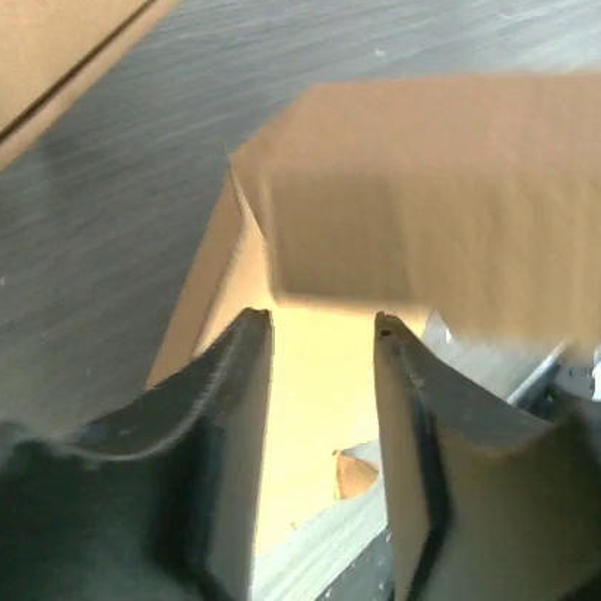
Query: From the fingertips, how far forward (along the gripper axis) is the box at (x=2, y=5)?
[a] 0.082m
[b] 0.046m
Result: a
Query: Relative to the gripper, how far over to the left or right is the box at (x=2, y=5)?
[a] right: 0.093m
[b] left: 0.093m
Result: b
